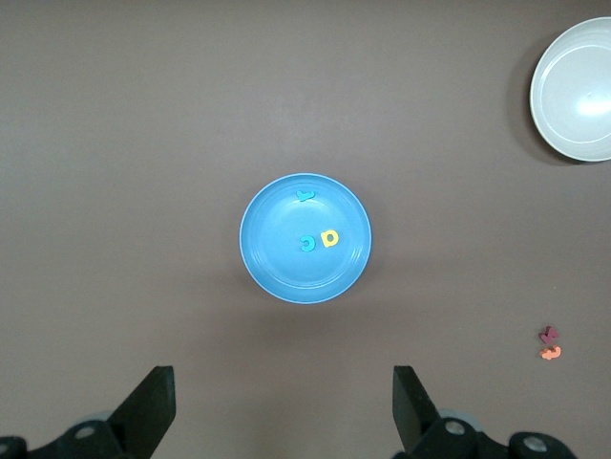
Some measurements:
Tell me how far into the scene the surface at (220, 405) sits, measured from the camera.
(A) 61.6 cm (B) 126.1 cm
(A)
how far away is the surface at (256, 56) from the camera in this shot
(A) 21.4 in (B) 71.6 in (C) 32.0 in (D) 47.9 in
(A)
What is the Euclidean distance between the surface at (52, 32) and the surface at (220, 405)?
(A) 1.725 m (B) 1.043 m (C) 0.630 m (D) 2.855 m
(C)
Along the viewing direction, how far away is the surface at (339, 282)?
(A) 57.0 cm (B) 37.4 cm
(A)
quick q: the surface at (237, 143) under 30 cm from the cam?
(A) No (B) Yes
(A)
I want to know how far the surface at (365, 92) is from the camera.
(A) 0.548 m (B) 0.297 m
(A)
